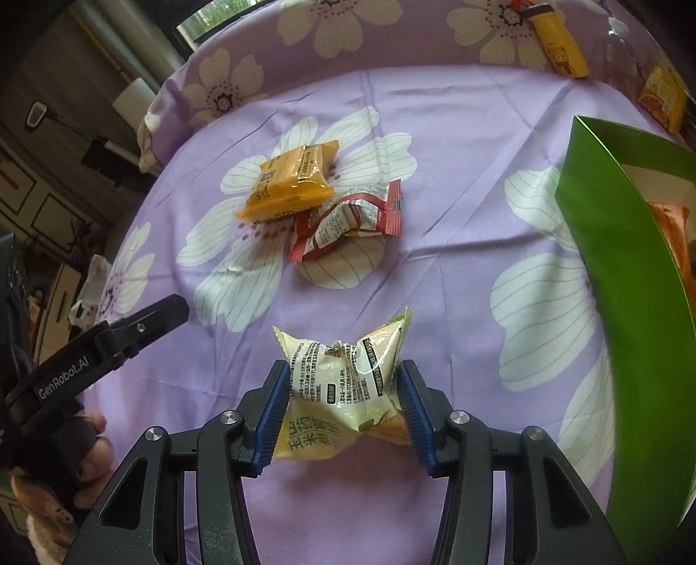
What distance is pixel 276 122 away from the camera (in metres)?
0.295

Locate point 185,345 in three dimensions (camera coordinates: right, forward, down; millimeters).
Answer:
(-137, 197, 41)

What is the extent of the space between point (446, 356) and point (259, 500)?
142 millimetres

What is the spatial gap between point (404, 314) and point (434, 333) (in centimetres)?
2.9

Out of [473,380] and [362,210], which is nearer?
[473,380]

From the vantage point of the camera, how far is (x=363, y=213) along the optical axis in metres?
0.157

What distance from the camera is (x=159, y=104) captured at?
384 mm

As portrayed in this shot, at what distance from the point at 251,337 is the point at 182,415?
9.3cm

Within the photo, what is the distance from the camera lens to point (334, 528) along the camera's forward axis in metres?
0.107

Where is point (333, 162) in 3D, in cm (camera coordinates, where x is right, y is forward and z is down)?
(-1.2, 22.5, -12.4)

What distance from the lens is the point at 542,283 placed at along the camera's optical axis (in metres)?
0.125

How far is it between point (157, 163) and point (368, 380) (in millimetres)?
655

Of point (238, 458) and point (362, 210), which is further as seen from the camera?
point (362, 210)

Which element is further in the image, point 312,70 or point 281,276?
point 312,70

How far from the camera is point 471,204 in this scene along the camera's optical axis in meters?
0.163

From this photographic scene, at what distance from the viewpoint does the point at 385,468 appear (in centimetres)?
11.6

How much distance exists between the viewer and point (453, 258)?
0.499ft

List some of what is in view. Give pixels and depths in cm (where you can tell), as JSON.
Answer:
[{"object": "pale yellow-green snack packet", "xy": [343, 383], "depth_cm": 10.2}, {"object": "green box", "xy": [626, 279]}, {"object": "red-and-white snack packet", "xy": [348, 214], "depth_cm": 16.3}, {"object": "orange snack packet", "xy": [289, 182], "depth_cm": 17.9}]
